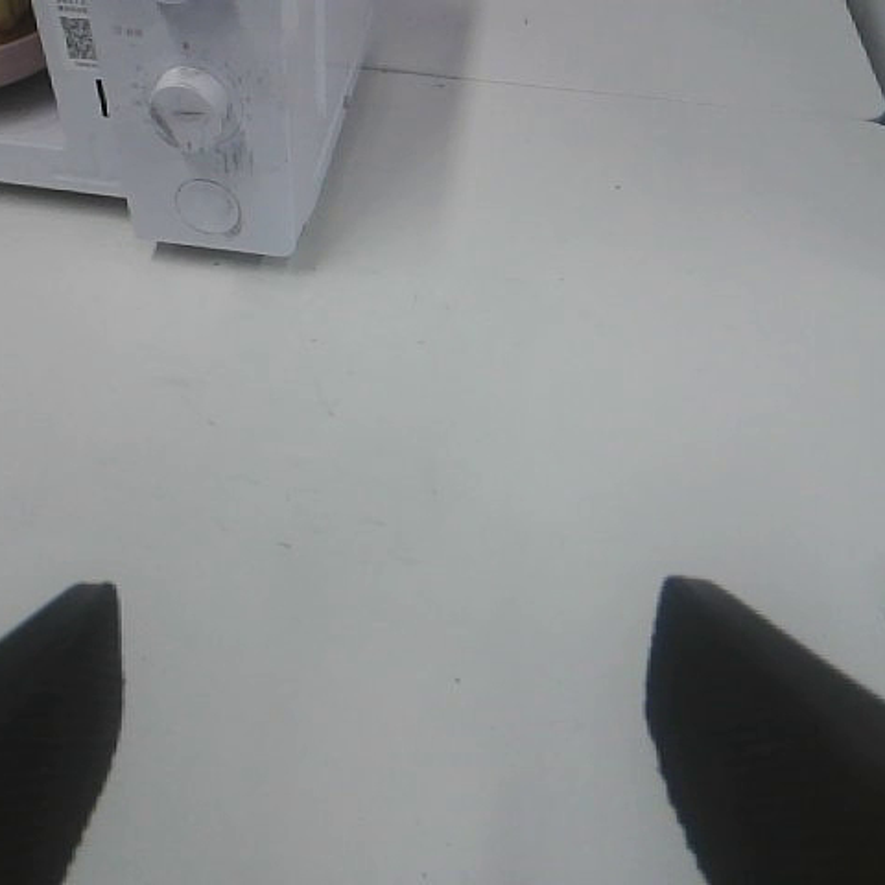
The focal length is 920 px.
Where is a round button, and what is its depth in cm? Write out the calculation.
Pixel: (209, 207)
Opposite edges: (177, 206), (238, 206)
Size in pixels = 238 − 177 = 61 px
Actual size ≈ 3.4 cm
Depth = focal length × actual size ÷ size in pixels = 920 × 3.4 ÷ 61 = 51.3 cm
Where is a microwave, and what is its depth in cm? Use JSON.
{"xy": [192, 109], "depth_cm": 44.0}
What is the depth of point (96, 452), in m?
0.45
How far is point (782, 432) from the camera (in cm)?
47.1
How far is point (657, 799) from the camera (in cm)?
34.9
